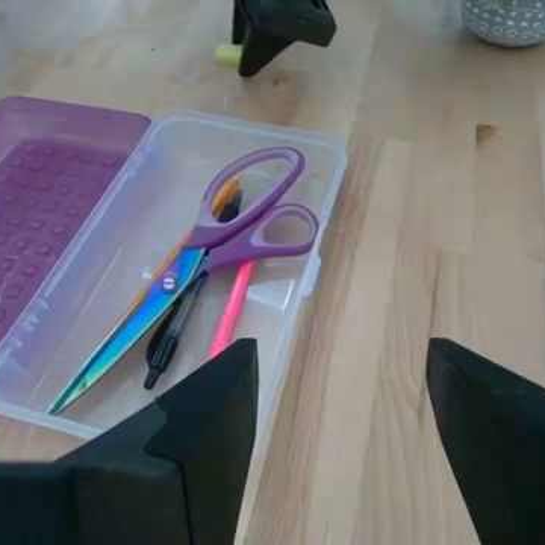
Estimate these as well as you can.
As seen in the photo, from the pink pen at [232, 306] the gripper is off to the right.
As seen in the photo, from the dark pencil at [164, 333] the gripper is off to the right.
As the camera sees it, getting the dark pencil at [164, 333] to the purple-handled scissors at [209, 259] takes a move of 2 centimetres right, 4 centimetres up and 2 centimetres forward.
